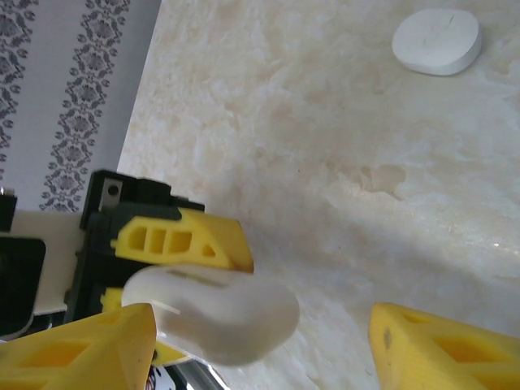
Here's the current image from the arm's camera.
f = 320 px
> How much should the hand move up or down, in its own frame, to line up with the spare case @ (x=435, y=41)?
7.5 cm up.
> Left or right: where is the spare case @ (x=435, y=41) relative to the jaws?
Right.
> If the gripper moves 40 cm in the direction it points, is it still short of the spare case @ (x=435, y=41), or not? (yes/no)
No.
